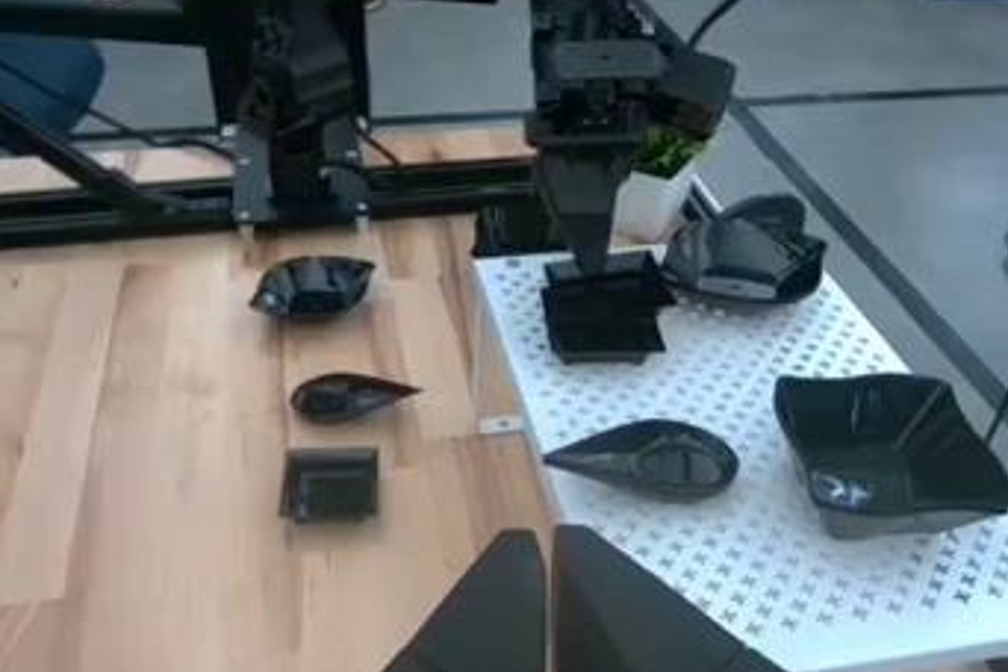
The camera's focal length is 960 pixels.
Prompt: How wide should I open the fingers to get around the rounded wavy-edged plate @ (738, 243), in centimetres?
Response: 9.4

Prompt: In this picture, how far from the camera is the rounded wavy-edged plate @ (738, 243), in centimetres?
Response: 57.1

